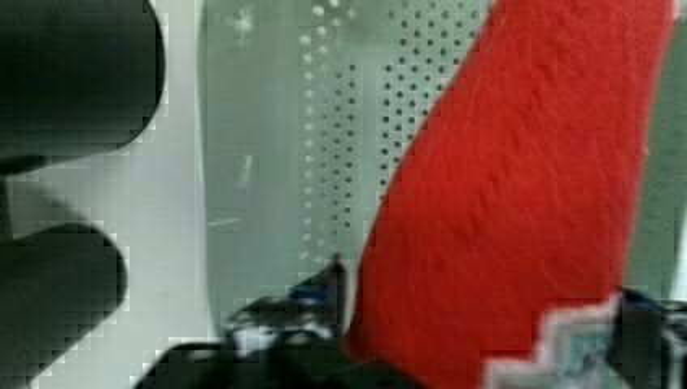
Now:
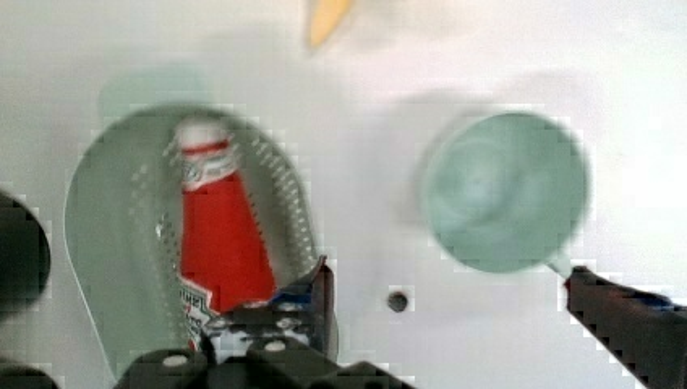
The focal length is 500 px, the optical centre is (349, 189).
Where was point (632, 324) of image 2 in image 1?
on the gripper
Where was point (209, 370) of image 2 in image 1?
on the gripper
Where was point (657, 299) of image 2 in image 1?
on the gripper
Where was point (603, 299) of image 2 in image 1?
on the gripper
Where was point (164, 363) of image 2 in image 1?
on the gripper
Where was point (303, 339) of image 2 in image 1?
on the gripper
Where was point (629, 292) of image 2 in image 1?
on the gripper
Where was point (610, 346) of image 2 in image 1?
on the gripper
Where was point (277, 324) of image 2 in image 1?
on the gripper
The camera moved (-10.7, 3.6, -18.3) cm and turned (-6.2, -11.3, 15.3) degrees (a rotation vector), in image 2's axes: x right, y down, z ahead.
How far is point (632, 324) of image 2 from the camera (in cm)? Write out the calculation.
Match in image 1: it moves with the camera, so can't triangulate
Estimated depth ≈ 13.4 cm
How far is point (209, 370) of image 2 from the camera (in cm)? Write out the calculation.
Match in image 1: it moves with the camera, so can't triangulate
Estimated depth ≈ 9.8 cm
